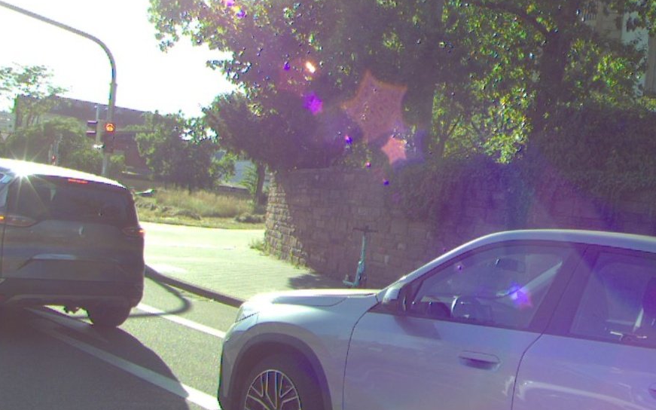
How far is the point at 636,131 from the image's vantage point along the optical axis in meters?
11.0

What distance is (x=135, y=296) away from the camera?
26.5 feet

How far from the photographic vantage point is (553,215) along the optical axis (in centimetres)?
1131

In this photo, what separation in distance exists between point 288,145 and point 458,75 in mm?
7006

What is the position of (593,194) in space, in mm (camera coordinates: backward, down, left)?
(-10779, -151, -3986)

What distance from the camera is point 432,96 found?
48.4ft

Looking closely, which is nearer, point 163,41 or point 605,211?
point 605,211

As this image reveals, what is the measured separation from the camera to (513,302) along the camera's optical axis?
5034mm

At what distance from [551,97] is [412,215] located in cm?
590

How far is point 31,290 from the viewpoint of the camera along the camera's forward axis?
7339 mm

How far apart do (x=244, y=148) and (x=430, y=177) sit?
8.86 meters

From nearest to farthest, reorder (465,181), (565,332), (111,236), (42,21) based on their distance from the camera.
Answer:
1. (565,332)
2. (111,236)
3. (465,181)
4. (42,21)

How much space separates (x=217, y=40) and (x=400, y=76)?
5.63 meters

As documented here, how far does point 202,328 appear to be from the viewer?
9489 mm

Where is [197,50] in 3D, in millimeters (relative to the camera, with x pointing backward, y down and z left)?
(-21986, -4233, 3615)

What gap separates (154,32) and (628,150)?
9.81m

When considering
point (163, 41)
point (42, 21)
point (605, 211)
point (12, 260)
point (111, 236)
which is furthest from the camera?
point (42, 21)

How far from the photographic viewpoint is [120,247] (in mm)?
7983

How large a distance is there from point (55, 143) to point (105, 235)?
2823 inches

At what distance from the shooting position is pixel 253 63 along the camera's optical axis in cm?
1903

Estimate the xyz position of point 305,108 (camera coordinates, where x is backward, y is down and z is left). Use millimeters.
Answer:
(-18887, -2311, 506)

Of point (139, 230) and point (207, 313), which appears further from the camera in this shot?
point (207, 313)

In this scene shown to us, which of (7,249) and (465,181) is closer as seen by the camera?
(7,249)
